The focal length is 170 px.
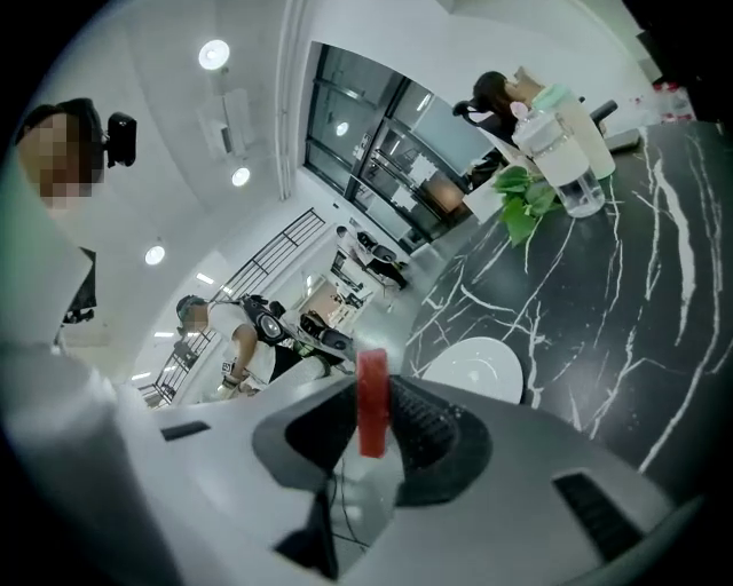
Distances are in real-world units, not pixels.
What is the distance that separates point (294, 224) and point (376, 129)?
3533 mm

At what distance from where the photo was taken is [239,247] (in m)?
4.290

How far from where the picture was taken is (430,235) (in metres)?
4.175

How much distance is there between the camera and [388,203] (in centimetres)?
409.7

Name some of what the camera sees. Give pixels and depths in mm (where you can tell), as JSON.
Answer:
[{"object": "mint-green tumbler", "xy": [591, 124]}, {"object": "round white plate", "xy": [477, 369], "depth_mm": 191}, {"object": "green leafy plant", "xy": [521, 196], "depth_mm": 350}, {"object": "clear plastic bottle", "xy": [559, 161]}]

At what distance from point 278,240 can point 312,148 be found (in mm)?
2843

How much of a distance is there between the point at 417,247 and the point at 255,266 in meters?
4.638

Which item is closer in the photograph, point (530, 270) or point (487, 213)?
point (530, 270)

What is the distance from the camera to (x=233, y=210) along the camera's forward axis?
3855mm

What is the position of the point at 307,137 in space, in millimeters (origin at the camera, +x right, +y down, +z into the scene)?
(-1712, -4143, 3613)

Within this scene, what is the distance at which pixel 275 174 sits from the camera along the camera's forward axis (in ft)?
13.996

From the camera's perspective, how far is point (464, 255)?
0.481 meters

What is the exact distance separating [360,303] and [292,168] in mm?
4571

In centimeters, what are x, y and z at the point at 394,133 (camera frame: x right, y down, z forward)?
(45.5, -305.0, 264.2)

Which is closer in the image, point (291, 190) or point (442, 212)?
point (442, 212)

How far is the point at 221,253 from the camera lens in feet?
13.372

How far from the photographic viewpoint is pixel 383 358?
0.336 ft

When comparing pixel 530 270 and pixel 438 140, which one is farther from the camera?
pixel 438 140
